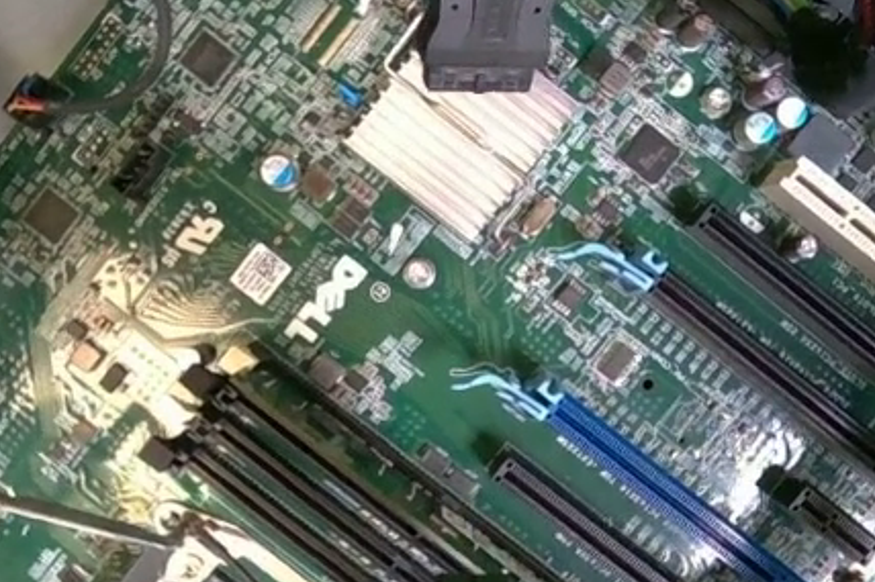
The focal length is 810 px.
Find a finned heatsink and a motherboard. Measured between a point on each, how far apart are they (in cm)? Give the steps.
Finned heatsink: pixel (456, 152), depth ≈ 20.0 cm
Motherboard: pixel (628, 342), depth ≈ 21.4 cm
Gap in the image plane ≈ 6.7 cm
Depth gap = 21.4 − 20.0 = 1.4 cm
Straight-line distance = √(gap in the image plane² + depth gap²) = √(6.7² + 1.4²) = 6.8 cm
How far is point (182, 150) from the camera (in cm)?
21.3
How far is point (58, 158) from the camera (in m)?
0.214
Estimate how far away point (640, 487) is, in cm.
20.5
